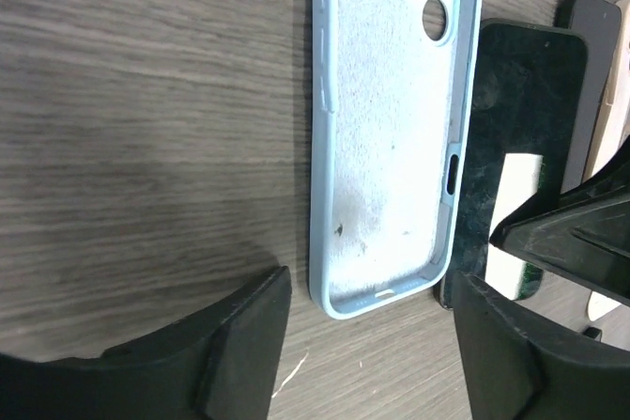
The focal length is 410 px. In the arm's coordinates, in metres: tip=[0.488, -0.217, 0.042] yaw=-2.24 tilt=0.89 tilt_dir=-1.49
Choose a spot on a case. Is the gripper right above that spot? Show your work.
Case: at (386, 160)
Spot straight below the gripper: (336, 261)
Error right in the image ≈ 0.025 m
Error up in the image ≈ 0.038 m
Image right, in the arm's axes = (cos(yaw), sin(yaw)) = (cos(-2.24), sin(-2.24)) = (-0.620, -0.784)
Image up, in the arm's axes = (-sin(yaw), cos(yaw)) = (0.784, -0.620)
Move = error right · image right + error up · image up = 0.025 · (-0.620, -0.784) + 0.038 · (0.784, -0.620) = (0.014, -0.043) m
Target = tip + move = (0.488, -0.217) + (0.014, -0.043) = (0.502, -0.260) m
Length of the move = √(0.014² + (-0.043)²) = 0.045 m
Lined up (within 0.02 m)? 0.045 ≥ 0.02, so no
